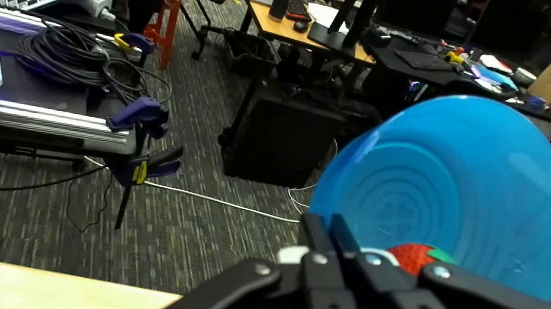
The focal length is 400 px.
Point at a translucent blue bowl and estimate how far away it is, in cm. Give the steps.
Pixel: (447, 181)
Endpoints: (434, 245), (478, 97)
Apparent size = √((478 − 434)² + (245 − 97)²) = 154 px
Real size ≈ 7.2 cm
Depth = focal length × real size ÷ apparent size = 400 × 7.2 ÷ 154 = 18.7 cm
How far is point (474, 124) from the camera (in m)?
0.182
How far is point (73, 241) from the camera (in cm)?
151.7
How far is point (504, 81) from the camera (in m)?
2.647
